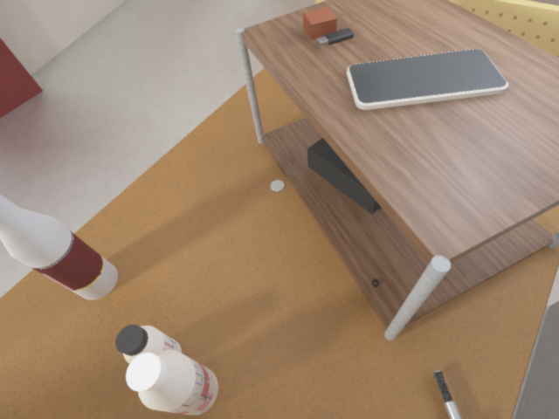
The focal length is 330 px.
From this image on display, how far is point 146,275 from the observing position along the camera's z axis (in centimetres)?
50.2

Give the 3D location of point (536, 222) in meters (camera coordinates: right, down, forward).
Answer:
(0.369, 0.018, 0.470)

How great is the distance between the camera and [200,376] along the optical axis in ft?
1.135

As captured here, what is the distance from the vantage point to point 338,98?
14.14 inches

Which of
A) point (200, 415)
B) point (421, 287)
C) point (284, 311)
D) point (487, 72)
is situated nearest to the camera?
point (421, 287)

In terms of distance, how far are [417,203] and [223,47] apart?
97.66 inches

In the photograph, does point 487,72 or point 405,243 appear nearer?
point 487,72

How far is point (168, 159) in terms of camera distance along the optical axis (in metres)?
0.639

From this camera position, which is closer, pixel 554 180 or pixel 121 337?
pixel 554 180

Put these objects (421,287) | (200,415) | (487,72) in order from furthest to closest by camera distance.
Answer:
(200,415)
(487,72)
(421,287)

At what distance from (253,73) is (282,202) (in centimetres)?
185.1

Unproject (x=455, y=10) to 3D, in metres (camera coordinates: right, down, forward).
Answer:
(0.234, -0.266, 0.436)

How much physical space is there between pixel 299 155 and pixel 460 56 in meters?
0.289

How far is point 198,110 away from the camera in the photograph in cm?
201.1

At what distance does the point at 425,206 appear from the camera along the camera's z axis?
0.888 ft

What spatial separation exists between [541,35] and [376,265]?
574 millimetres

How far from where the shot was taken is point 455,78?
0.345 meters

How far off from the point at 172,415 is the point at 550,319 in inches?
50.36

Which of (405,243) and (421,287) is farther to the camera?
(405,243)

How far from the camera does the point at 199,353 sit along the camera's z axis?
429mm

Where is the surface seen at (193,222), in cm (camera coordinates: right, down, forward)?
(-14.4, 2.1, 54.9)

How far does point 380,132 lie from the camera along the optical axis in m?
0.324

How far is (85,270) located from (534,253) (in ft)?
2.020
